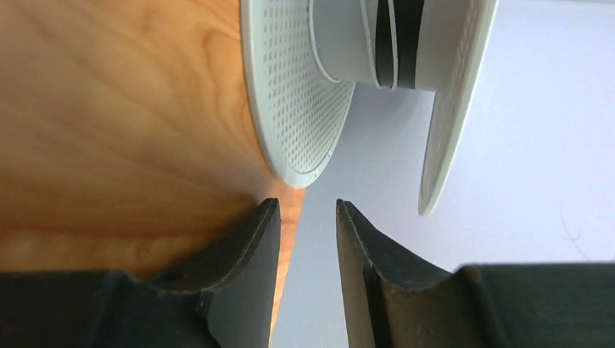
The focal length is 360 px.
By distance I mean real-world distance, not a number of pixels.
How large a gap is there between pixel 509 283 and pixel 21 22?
0.225 feet

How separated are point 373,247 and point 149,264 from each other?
0.056m

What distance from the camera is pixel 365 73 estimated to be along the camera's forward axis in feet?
0.524

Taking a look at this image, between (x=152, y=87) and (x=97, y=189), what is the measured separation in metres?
0.024

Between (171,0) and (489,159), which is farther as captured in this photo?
(489,159)

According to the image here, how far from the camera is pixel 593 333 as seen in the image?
3.0cm

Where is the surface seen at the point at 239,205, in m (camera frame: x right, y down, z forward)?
(-0.025, 0.012, 0.135)

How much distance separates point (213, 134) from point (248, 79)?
0.024 meters

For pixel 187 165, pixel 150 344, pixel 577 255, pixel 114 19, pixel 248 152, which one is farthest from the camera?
pixel 577 255

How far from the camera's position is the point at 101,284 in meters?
0.034

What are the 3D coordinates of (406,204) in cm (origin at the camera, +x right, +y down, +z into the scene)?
(7.3, 2.2, 26.8)

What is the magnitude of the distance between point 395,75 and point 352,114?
0.448 ft

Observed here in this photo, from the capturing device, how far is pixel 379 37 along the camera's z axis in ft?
0.462

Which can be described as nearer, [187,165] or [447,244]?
[187,165]

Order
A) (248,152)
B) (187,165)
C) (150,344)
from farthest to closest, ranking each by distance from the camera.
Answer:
(248,152) > (187,165) > (150,344)

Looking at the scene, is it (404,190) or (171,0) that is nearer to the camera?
(171,0)

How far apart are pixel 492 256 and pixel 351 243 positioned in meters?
0.199

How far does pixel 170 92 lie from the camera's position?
0.085 metres

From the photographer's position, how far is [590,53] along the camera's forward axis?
253 millimetres

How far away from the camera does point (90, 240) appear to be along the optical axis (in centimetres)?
7.1

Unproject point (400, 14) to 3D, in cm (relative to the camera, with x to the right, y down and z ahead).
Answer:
(3.4, -5.8, 13.1)

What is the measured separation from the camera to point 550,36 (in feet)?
0.854

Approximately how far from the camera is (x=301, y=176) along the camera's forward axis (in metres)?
0.184
